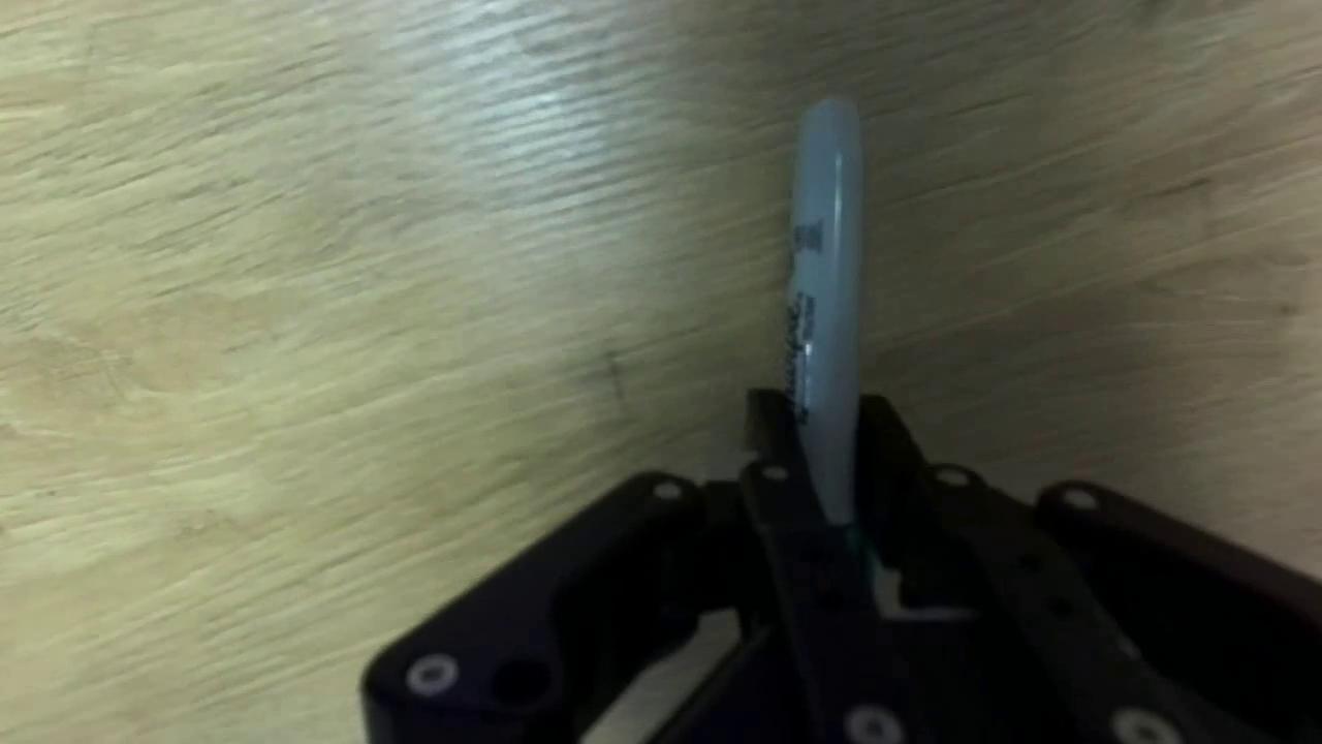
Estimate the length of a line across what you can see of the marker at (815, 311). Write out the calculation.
Physical span ≈ 1.4 cm
Edges: (789, 311), (858, 312)
Span in the image = √((858 - 789)² + (312 - 311)²) = 69 px
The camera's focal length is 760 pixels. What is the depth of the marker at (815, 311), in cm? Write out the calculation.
Depth = focal length · physical span / span in the image = 760 · 1.4 / 69 = 15.4 cm
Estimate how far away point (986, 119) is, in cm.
18.7
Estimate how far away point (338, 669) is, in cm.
20.5
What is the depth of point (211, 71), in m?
0.18
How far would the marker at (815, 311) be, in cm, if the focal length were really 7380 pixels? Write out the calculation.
Depth = focal length · physical span / span in the image = 7380 · 1.4 / 69 = 149.7 cm
